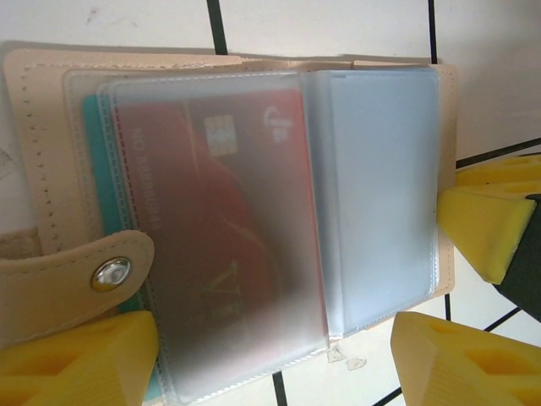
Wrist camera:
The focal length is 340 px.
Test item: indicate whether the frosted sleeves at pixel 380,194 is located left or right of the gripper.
That's right.

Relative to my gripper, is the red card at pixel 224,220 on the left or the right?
Hmm, left.

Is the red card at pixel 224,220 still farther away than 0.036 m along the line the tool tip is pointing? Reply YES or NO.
NO.

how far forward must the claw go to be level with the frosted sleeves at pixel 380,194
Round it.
Approx. 5 cm.

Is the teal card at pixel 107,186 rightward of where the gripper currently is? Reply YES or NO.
NO.

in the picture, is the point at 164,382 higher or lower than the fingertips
The point at 164,382 is lower in the picture.

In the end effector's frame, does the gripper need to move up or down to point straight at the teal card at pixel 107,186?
In the gripper frame, pointing straight at the teal card at pixel 107,186 requires the gripper to move up.

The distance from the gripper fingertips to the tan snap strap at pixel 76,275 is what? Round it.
About 5 cm from the tan snap strap at pixel 76,275.

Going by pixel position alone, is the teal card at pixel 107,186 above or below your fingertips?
The teal card at pixel 107,186 appears above the fingertips in the 2D image.

